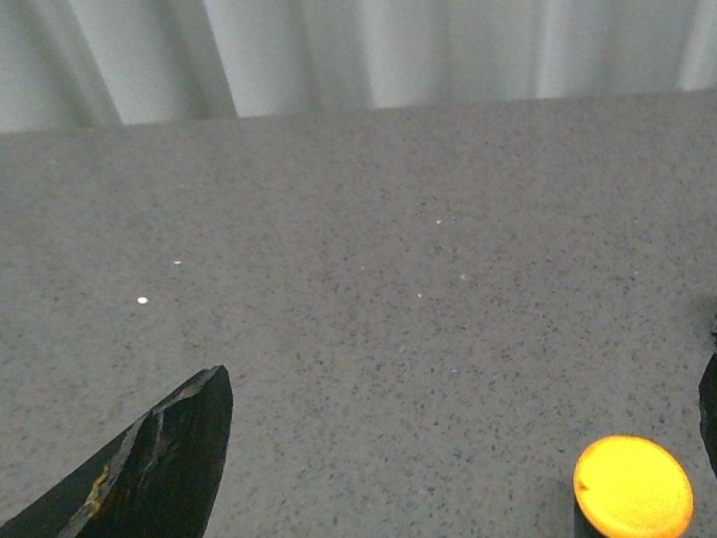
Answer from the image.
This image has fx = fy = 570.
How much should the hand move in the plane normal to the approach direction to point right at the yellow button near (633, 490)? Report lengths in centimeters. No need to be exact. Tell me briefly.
The gripper should go 7 cm right and 9 cm down.
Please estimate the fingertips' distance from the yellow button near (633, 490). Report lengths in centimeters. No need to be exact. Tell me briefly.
13 cm.
